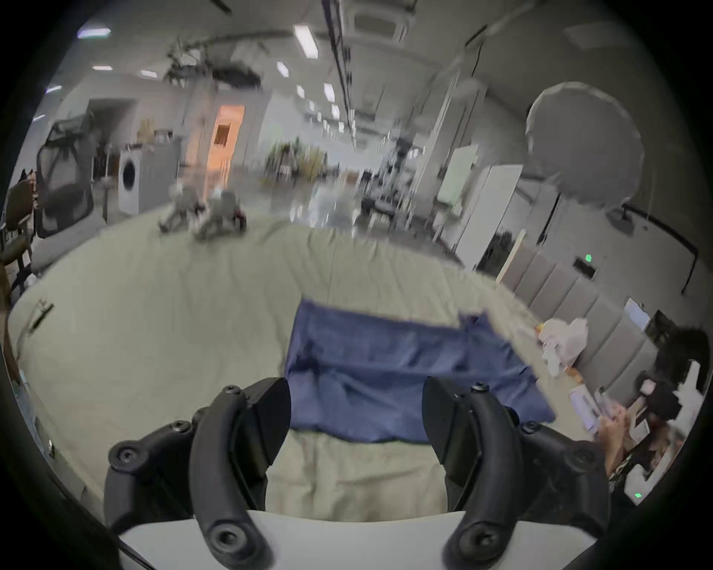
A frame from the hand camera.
- Out of the point at (486, 173) and the point at (348, 337), which one is the farther away? Answer in JSON.
- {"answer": "point at (486, 173)"}
- Which is more close to camera, the point at (398, 239) or the point at (268, 219)? Answer in JSON.
- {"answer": "point at (268, 219)"}
- What's the distance from my viewpoint to the point at (375, 198) in inches? Answer in JSON.
- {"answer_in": 156.7}
- How far is the point at (515, 302) away from the point at (398, 239) in inches? Answer in JSON.
- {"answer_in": 96.1}
- depth from camera for the point at (515, 302)
[inches] Answer in JSON.
- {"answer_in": 39.2}
- is the point at (496, 388) closer than 11 inches to the camera
Answer in JSON.
- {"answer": false}
